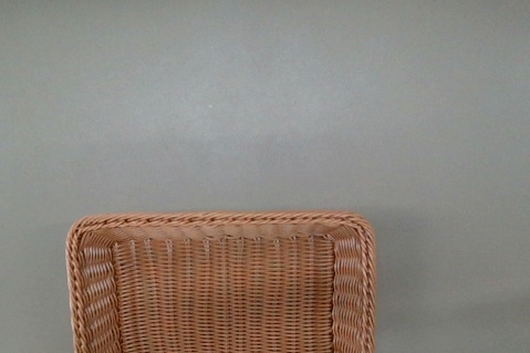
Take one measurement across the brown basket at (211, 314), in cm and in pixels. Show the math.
Physical span ~ 33.9 cm
Edges: (72, 316), (373, 313)
Apparent span = sqrt((373 - 72)**2 + (316 - 313)**2) = 301 px
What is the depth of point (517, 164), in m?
0.518
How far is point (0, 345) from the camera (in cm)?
55.8
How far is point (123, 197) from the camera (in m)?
0.528
